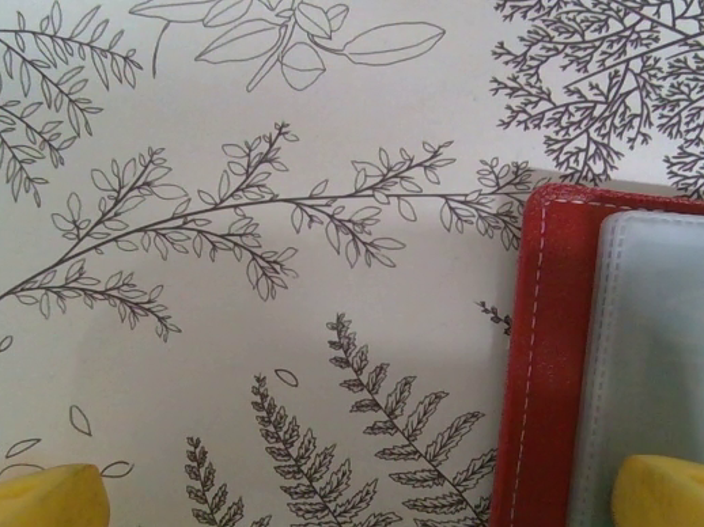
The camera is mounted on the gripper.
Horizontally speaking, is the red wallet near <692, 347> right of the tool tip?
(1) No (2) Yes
2
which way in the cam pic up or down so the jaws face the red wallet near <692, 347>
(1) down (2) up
2
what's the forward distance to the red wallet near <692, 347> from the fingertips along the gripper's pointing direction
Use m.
0.010 m
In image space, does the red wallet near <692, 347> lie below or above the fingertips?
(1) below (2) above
2
